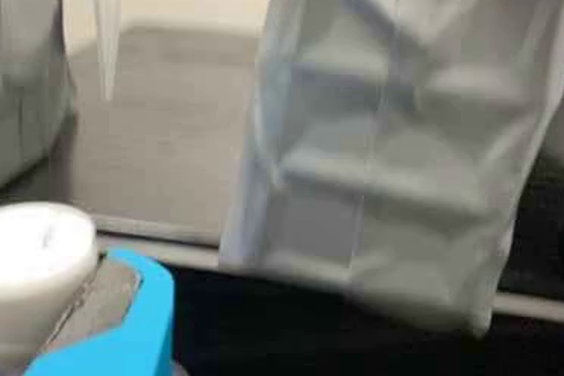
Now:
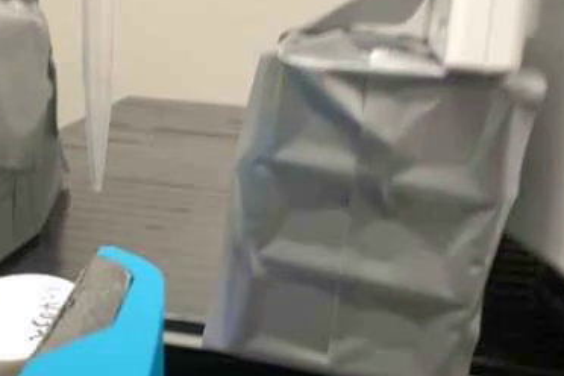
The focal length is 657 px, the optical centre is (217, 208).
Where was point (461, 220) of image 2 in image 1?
[499, 126]
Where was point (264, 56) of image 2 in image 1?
out of view
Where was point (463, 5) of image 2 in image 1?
out of view
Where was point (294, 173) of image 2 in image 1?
[320, 77]
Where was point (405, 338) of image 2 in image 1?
[431, 254]
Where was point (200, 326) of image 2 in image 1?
[215, 245]
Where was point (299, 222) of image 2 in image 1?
[323, 131]
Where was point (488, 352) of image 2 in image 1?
[518, 268]
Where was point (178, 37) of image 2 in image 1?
out of view
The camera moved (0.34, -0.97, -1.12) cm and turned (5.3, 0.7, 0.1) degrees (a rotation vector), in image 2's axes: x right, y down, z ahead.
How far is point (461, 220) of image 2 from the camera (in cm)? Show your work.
Same point in image 1: (499, 126)
Lens distortion: small
Corrected for the turn = (499, 126) rotated by (-5.3, -0.7, -0.1) degrees = (487, 187)
Parallax in y = 187 - 220 = -33 px
Pixels from centre = 187 - 208 = -21 px
Depth = (focal length × move down - pixels from centre × move ahead) / parallax = (657 × (-0.97) - (-21) × (-1.12)) / (-33) = (-637.29 - 23.52) / (-33) = -660.81 / (-33) = 20.0 cm
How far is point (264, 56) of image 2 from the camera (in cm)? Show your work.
Same point in image 1: out of view, so can't triangulate
Estimated depth ≈ 20.8 cm
